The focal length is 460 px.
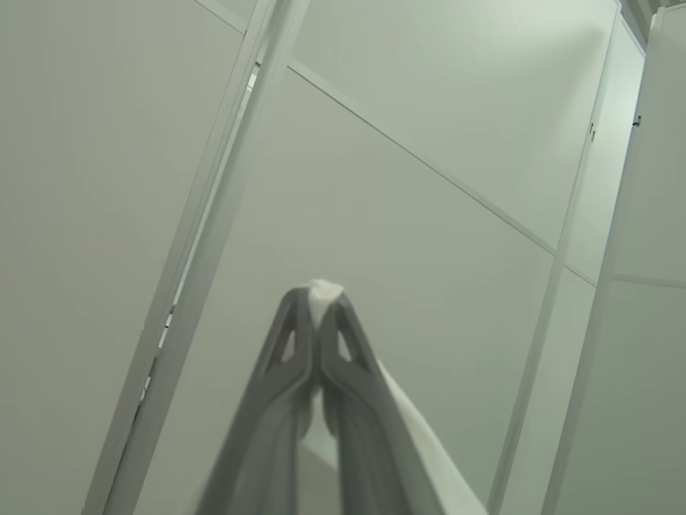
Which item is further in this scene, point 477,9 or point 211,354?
point 477,9

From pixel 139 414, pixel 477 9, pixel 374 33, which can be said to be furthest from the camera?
pixel 477 9

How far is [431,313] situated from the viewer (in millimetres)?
867

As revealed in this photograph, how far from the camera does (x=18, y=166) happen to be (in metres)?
0.498

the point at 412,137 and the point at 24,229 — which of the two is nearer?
the point at 24,229

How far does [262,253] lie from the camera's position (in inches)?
28.40

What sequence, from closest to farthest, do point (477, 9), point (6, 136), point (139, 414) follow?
point (6, 136) → point (139, 414) → point (477, 9)

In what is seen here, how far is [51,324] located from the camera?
1.740 ft

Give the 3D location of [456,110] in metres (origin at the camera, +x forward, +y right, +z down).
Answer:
(0.874, 0.215, -0.278)

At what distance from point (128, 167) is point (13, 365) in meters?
0.276

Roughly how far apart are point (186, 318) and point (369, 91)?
1.507 feet

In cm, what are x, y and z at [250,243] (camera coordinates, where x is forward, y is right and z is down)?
(70.8, -14.2, -2.2)

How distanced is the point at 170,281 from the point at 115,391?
6.38 inches

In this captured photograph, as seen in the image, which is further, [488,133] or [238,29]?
[488,133]

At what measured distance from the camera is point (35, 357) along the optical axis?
520 mm

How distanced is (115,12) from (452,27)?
22.95 inches

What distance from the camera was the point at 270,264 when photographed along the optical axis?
0.731 metres

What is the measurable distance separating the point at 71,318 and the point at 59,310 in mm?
18

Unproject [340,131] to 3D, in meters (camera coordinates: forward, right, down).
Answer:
(0.746, -0.003, -0.204)

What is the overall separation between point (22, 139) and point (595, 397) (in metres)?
1.011

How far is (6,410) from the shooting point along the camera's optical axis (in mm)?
499

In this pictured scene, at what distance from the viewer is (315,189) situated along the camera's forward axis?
2.472ft

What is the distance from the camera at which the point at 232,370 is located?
69.7cm
